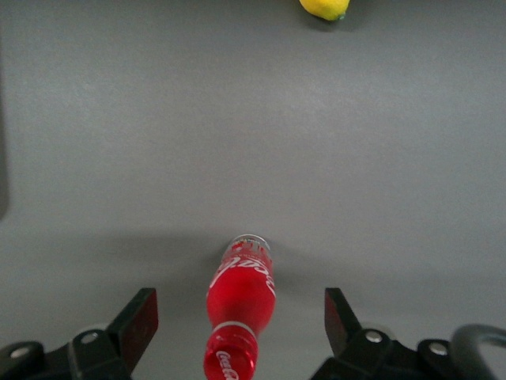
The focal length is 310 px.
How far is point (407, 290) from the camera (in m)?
0.335
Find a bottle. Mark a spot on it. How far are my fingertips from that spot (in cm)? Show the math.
Where the fingertips would meet: at (237, 295), depth ≈ 15.5 cm
Bottle: at (241, 296), depth ≈ 19.0 cm
Forward = object depth - fingertip depth = 19.0 - 15.5 = 3.5 cm
Right of the fingertips ≈ 0.0 cm
Down from the fingertips ≈ 1.3 cm
Distance = √(forward² + right² + down²) = √(3.5² + 0.0² + 1.3²) = 3.7 cm
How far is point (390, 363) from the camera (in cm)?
8.8
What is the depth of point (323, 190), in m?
0.327
